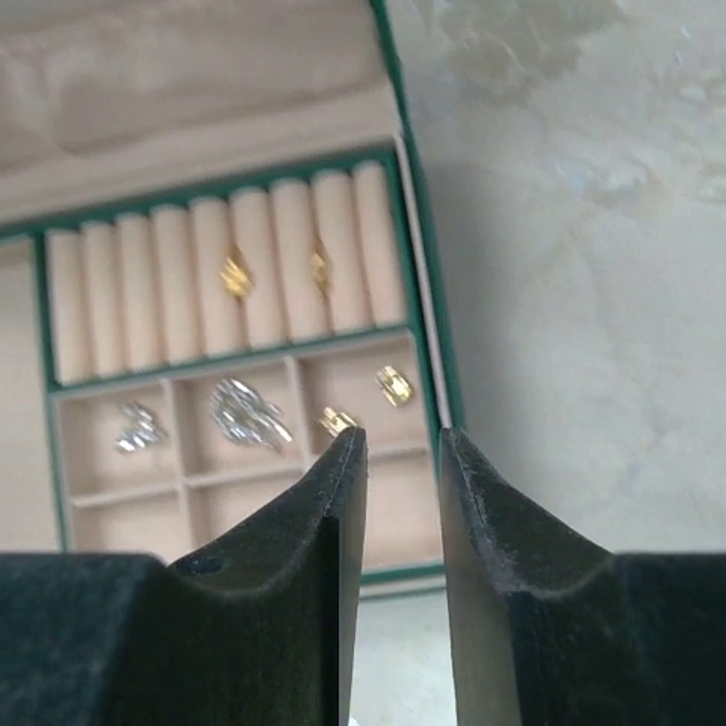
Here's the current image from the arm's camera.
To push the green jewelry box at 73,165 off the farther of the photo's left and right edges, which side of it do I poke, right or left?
Left.

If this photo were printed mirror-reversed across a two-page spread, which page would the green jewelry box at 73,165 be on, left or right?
Right.

